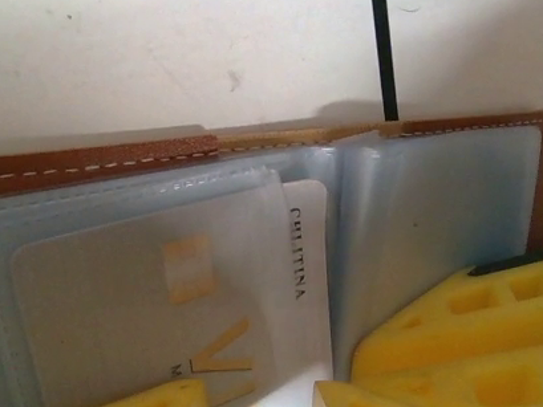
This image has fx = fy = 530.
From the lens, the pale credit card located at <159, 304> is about 8cm away.
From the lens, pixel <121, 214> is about 8cm away.
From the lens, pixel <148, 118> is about 9cm away.
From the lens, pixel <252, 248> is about 9cm away.
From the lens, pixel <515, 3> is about 13cm away.
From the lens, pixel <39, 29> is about 7cm away.
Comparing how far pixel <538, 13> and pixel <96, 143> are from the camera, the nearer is pixel <96, 143>.
